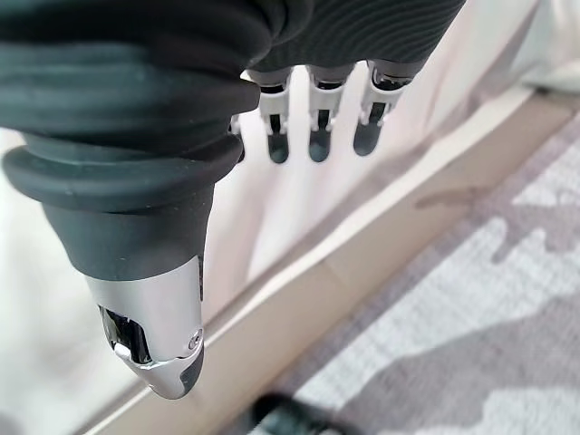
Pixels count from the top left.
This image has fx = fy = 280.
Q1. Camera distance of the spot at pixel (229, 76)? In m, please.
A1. 0.057 m

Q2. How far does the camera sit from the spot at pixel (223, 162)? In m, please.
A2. 0.066 m

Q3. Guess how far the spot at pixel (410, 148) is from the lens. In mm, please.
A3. 368 mm

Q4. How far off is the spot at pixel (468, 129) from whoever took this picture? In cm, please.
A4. 40.9 cm

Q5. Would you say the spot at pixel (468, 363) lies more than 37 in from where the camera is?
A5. no

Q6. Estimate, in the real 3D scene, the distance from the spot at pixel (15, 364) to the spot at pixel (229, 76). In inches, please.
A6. 11.1 in

